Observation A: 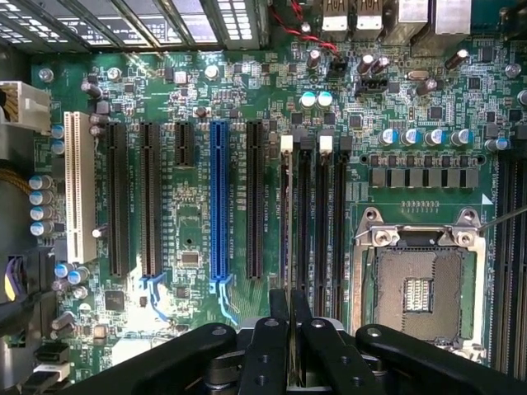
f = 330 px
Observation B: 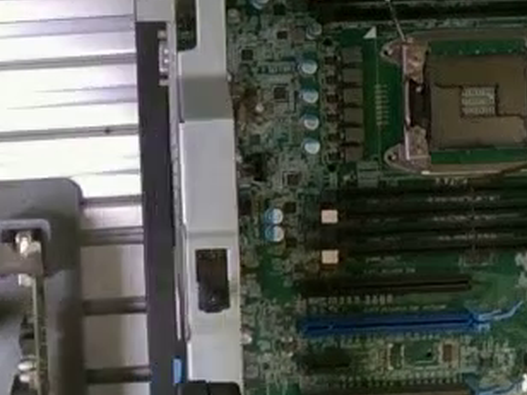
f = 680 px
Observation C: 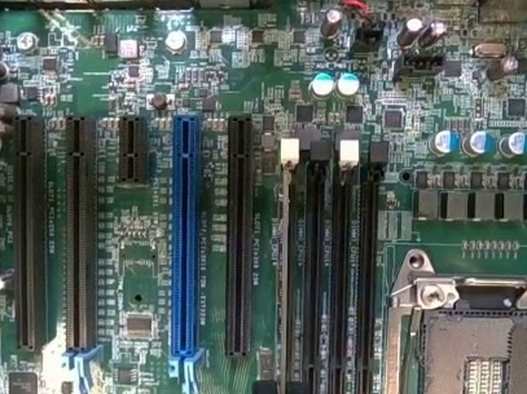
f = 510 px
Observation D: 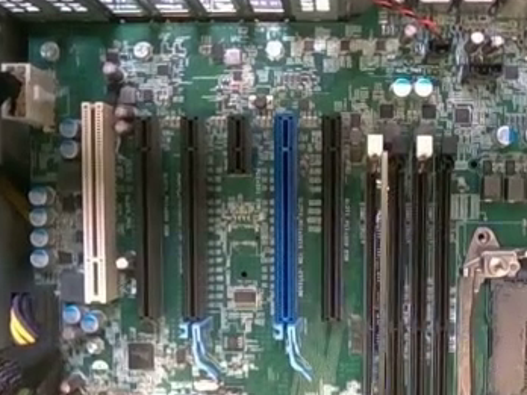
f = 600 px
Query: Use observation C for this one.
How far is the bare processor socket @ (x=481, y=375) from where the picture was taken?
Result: The bare processor socket @ (x=481, y=375) lies at roughly 19.2 centimetres from the camera.
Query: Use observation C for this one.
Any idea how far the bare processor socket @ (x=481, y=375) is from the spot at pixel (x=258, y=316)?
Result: The segment joining the bare processor socket @ (x=481, y=375) and the spot at pixel (x=258, y=316) has a length of 8.8 centimetres.
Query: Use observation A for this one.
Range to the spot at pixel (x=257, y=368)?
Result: The spot at pixel (x=257, y=368) appears at a camera distance of 7.9 centimetres.
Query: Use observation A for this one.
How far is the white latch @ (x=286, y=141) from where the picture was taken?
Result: The camera sees the white latch @ (x=286, y=141) at a depth of 17.1 centimetres.
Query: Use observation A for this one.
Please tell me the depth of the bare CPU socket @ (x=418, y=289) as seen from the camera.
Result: The distance between the camera and the bare CPU socket @ (x=418, y=289) comes out to 18.7 centimetres.
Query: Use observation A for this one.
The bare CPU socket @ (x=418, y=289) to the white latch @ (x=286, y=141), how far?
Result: The direct distance between the bare CPU socket @ (x=418, y=289) and the white latch @ (x=286, y=141) works out to 11.5 centimetres.
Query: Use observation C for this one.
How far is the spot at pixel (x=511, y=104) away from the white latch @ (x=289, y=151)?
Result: The actual distance between the spot at pixel (x=511, y=104) and the white latch @ (x=289, y=151) is close to 8.7 centimetres.
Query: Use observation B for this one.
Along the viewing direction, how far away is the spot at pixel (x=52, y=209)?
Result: The image puts the spot at pixel (x=52, y=209) at a depth of 36.2 centimetres.
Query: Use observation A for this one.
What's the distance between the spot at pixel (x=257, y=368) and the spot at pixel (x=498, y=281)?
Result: Measured in 3D, the distance from the spot at pixel (x=257, y=368) to the spot at pixel (x=498, y=281) is 17.5 centimetres.
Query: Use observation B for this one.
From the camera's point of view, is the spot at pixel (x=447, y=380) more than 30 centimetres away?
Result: Yep.
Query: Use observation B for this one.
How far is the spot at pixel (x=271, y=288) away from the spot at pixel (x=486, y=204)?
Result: The vector from the spot at pixel (x=271, y=288) to the spot at pixel (x=486, y=204) has a length of 12.3 centimetres.
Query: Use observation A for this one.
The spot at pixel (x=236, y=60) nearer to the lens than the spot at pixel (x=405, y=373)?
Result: Nope.
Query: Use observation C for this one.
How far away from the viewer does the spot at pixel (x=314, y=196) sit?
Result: From where the picture was taken, the spot at pixel (x=314, y=196) is about 19.3 centimetres away.
